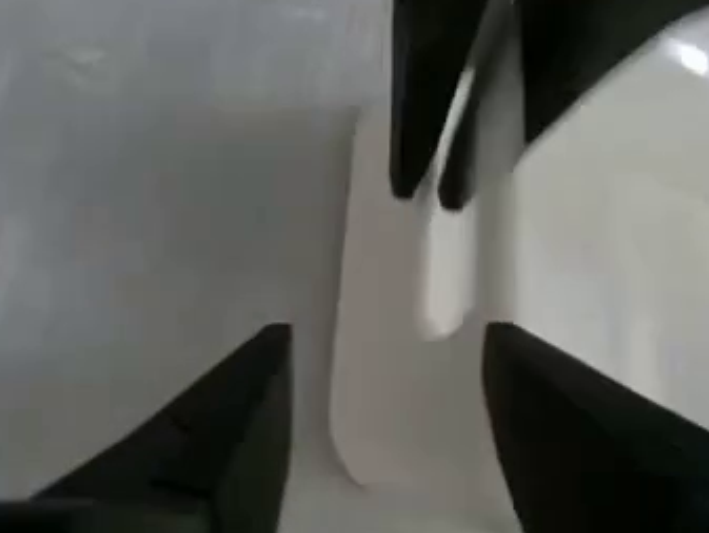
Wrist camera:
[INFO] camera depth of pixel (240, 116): 8 inches
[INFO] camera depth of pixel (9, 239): 6 inches
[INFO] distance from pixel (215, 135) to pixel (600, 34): 4 inches
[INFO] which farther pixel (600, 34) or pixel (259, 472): pixel (600, 34)
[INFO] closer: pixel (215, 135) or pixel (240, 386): pixel (240, 386)
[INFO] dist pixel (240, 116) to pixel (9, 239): 3 inches
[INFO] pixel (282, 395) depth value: 3 inches
